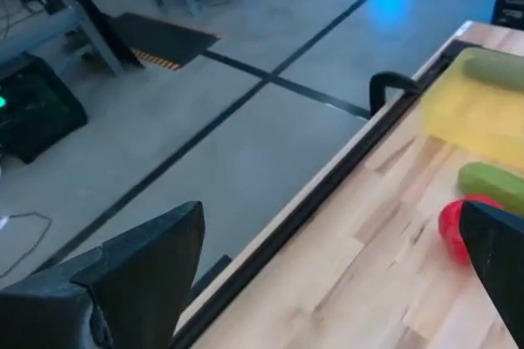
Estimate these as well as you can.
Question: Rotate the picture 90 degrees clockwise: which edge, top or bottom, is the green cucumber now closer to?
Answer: Bottom.

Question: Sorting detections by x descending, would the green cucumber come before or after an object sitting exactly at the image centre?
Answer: Before.

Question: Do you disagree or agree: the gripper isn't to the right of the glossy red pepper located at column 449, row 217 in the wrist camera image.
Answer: Agree.

